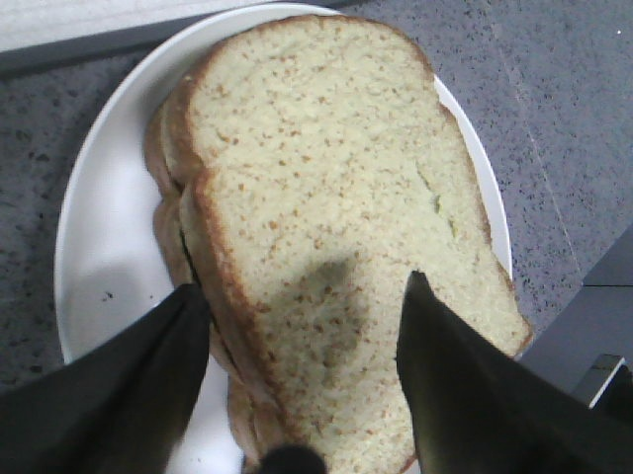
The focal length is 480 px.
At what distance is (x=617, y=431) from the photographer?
6.7 cm

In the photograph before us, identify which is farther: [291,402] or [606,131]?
[606,131]

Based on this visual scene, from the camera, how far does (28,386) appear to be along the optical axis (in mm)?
71

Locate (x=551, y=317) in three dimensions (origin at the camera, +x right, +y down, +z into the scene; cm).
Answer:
(13.0, 5.7, 27.1)

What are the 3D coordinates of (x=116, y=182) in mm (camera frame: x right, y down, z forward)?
(-59, -10, 143)

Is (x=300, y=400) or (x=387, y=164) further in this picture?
(x=387, y=164)

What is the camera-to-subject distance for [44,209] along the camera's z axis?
0.452ft

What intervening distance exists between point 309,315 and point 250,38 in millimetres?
79

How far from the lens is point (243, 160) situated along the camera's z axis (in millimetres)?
129

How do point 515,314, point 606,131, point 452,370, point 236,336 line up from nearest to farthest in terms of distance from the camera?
point 452,370, point 236,336, point 515,314, point 606,131

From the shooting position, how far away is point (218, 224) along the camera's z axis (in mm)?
124

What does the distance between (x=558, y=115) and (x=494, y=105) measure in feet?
0.204

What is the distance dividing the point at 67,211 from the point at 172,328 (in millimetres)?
51

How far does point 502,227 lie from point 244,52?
5.77 inches

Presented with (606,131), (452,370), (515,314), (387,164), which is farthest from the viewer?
(606,131)

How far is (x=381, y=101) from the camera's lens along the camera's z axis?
160 millimetres

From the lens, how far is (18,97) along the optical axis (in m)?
0.138

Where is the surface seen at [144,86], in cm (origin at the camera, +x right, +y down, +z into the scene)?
(-4.9, -3.7, 13.9)

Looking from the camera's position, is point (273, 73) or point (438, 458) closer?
point (438, 458)

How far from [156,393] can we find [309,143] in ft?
0.265

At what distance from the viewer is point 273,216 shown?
0.133 m

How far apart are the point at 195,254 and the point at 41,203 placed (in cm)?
4.7

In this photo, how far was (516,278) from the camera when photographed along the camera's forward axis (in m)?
0.257
